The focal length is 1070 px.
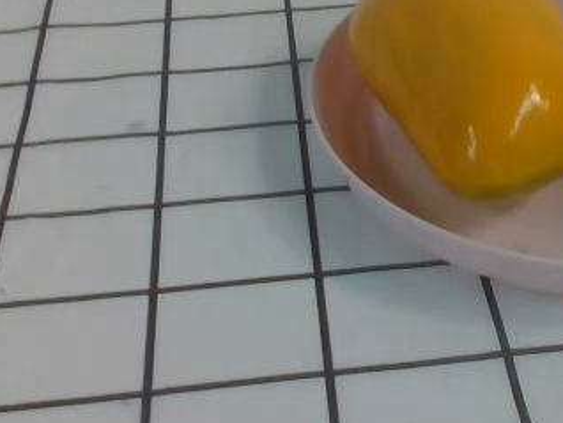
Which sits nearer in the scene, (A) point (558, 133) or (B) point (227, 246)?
(A) point (558, 133)

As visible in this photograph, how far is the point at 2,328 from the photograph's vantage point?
0.31 metres

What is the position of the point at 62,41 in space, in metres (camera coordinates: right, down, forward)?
(-0.085, -0.066, 0.434)

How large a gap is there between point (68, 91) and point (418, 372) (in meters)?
0.19

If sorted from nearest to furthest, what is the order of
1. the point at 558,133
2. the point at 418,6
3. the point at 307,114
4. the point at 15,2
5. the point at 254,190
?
the point at 558,133 < the point at 418,6 < the point at 254,190 < the point at 307,114 < the point at 15,2

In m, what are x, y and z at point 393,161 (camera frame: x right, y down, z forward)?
(0.037, -0.016, 0.348)

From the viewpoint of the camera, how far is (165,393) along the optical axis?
286 mm

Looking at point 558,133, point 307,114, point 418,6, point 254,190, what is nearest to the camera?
point 558,133

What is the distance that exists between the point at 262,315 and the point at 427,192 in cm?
7.0

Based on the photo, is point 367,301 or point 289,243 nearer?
point 367,301

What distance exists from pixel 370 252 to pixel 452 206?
0.101ft

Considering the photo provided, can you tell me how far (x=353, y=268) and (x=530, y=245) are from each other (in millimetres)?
53

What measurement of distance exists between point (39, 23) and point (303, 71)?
0.12 m

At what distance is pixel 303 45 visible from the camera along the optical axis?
1.363 feet

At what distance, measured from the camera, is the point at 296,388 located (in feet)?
0.93

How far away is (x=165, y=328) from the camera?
305 mm

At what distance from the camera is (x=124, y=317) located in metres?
0.31

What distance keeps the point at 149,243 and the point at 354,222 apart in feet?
0.21

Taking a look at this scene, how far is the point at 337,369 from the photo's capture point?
0.938 feet

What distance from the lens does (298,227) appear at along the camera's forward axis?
1.091ft

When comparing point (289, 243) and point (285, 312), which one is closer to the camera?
point (285, 312)

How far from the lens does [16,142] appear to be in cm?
38.4

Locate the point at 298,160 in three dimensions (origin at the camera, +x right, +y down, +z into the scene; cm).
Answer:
(0.6, -1.7, 35.9)
